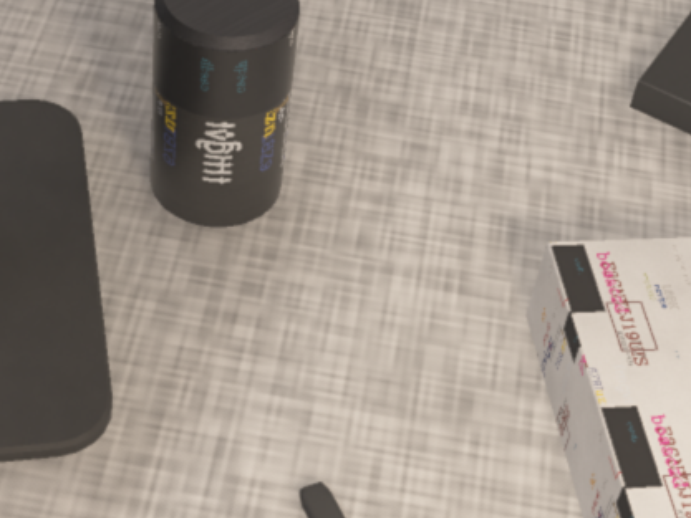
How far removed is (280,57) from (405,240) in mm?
127

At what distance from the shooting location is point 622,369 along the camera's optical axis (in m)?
0.676

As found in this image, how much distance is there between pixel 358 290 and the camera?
0.762 meters

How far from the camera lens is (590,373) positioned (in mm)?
673

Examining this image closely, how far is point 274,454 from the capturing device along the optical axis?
69.3 cm

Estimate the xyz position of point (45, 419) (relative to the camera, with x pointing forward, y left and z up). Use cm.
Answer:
(68.0, 12.9, -6.9)

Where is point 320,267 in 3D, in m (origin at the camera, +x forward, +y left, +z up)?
(0.769, 0.012, -0.004)

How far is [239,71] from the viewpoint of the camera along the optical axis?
2.297 ft

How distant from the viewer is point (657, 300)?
0.705 meters

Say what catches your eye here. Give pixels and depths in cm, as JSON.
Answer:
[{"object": "plug", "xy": [323, 513], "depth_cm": 66.6}, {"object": "can", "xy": [221, 88], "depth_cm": 70.6}]

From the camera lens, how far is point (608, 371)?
0.674m

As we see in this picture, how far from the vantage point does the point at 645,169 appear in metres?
0.839

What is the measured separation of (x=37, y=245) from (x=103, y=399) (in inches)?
3.78
